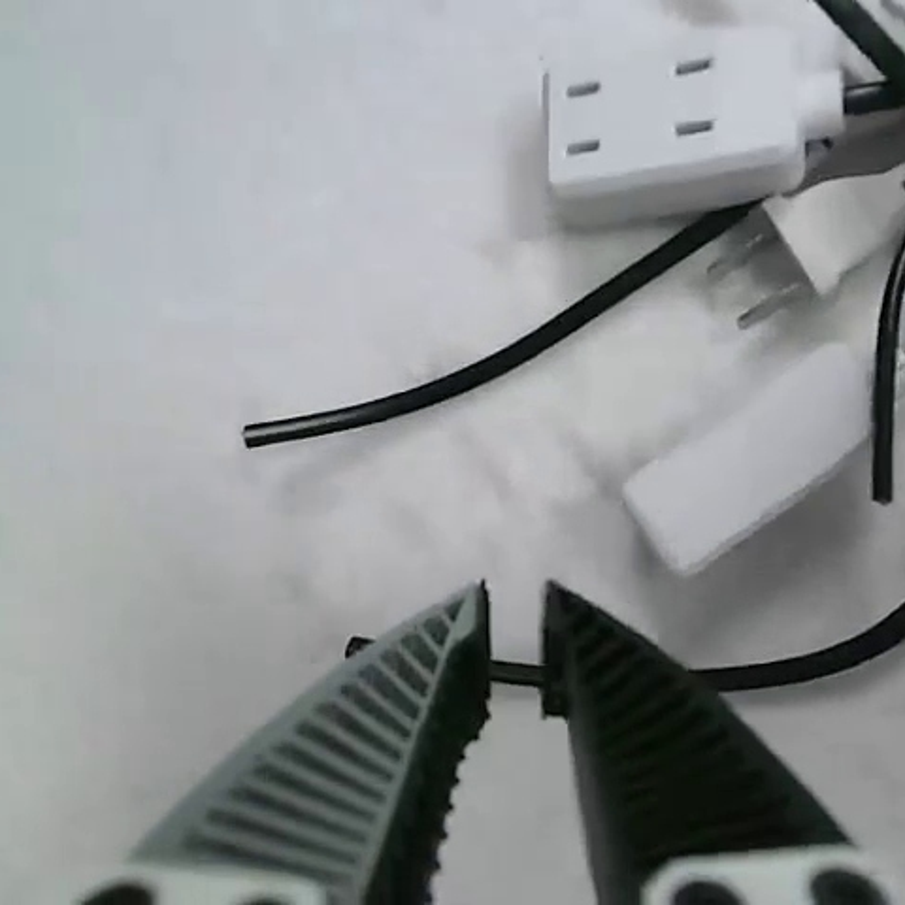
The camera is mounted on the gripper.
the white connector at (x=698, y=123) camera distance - 0.162 m
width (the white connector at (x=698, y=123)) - 0.031 m
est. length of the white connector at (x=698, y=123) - 0.056 m
